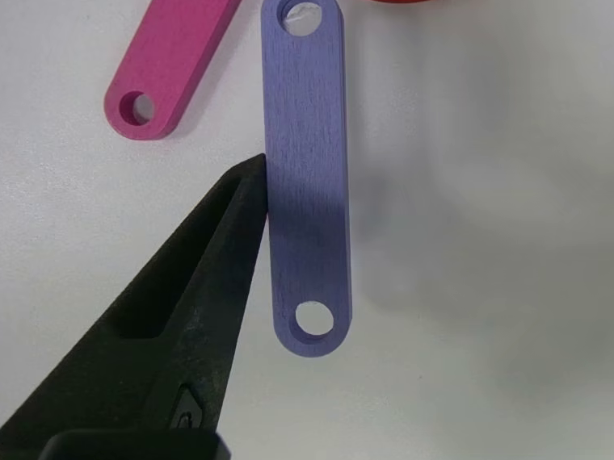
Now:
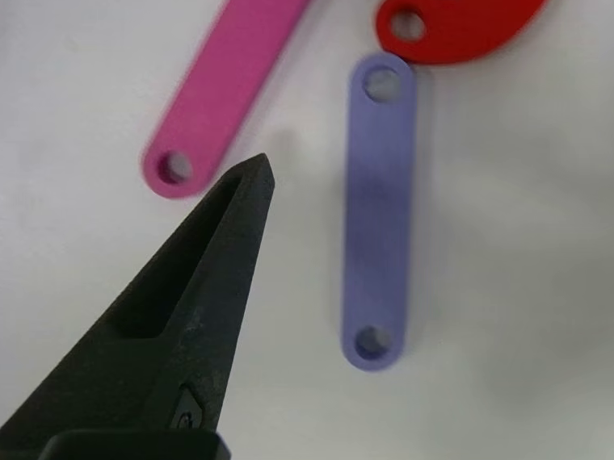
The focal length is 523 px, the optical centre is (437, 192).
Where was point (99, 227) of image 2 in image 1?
[67, 171]
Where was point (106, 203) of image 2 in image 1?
[72, 146]
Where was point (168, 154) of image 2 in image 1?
[132, 95]
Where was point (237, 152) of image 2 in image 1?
[203, 94]
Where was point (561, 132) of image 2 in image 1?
[533, 69]
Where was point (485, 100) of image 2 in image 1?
[453, 36]
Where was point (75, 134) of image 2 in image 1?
[39, 76]
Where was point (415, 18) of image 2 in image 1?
out of view
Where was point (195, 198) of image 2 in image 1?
[161, 140]
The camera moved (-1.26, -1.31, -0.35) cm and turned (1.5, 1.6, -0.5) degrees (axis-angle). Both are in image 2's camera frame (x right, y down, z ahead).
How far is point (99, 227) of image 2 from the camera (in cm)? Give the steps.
Match in image 1: (67, 171)
Lens distortion: small
Without the rotation = (67, 171) rotated by (-1.5, -1.6, 0.5) degrees = (45, 181)
Shift in x = 45 − 99 = -54 px
Pixels from centre = 45 − 437 = -392 px
Depth = (focal length × move right − pixels from centre × move ahead) / shift = (523 × (-1.26) − (-392) × (-0.35)) / (-54) = (-658.98 − 137.2) / (-54) = -796.18 / (-54) = 14.7 cm
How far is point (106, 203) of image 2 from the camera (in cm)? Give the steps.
Match in image 1: (72, 146)
Lens distortion: small
Without the rotation = (72, 146) rotated by (-1.5, -1.6, 0.5) degrees = (51, 156)
Shift in x = 51 − 106 = -55 px
Pixels from centre = 51 − 437 = -386 px
Depth = (focal length × move right − pixels from centre × move ahead) / shift = (523 × (-1.26) − (-386) × (-0.35)) / (-55) = (-658.98 − 135.1) / (-55) = -794.08 / (-55) = 14.4 cm
